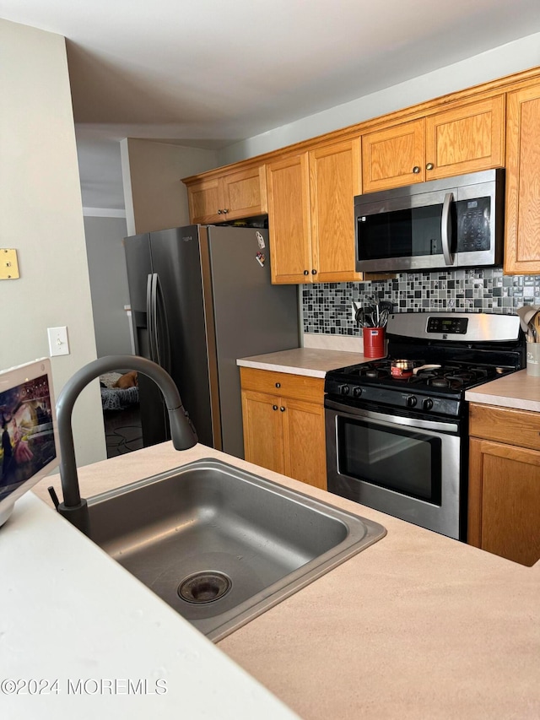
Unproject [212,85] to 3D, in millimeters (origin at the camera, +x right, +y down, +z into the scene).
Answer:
(-313, -1483, 2811)

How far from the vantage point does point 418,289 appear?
9.64 ft

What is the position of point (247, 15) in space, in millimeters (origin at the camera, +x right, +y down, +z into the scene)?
(-90, -1384, 2090)

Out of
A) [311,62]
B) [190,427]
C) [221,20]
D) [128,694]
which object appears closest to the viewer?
[128,694]

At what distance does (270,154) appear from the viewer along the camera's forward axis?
3.19m

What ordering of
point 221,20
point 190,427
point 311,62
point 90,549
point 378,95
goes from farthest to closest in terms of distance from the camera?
1. point 378,95
2. point 311,62
3. point 221,20
4. point 190,427
5. point 90,549

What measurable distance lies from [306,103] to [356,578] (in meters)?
2.99

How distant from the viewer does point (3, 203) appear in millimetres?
2102

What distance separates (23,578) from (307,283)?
2.74 meters

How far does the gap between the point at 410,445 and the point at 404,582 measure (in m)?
1.53

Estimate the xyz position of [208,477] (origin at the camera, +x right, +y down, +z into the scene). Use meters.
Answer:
(-0.18, 0.34, 1.50)

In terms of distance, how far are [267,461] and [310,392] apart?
63 cm

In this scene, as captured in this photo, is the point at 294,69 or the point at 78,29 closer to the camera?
the point at 78,29

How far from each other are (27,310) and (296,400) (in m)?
1.46

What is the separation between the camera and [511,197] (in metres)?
2.23

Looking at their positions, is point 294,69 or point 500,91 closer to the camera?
point 500,91

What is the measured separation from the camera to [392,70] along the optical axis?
8.89 feet

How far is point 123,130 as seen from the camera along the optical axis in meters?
3.54

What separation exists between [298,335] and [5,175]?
209 centimetres

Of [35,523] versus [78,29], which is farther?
[78,29]

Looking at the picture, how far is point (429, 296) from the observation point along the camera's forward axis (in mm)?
2898

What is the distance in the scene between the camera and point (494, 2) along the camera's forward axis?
2.05 metres

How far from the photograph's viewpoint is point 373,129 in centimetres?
266
